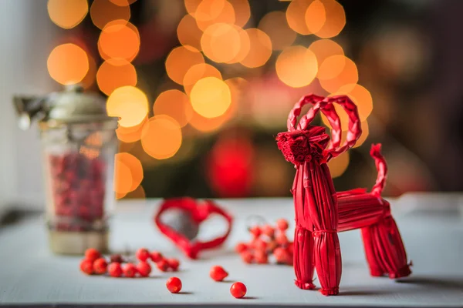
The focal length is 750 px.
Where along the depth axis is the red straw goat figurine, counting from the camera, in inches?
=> About 18.9 inches from the camera.
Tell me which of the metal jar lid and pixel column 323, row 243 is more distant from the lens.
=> I think the metal jar lid.
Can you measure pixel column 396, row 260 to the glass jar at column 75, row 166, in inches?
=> I get 10.3 inches.
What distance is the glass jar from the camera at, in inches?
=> Looks like 23.8 inches.
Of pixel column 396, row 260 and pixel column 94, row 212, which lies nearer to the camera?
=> Pixel column 396, row 260 sits closer.
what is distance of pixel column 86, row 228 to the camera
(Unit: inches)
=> It's roughly 24.1 inches from the lens.
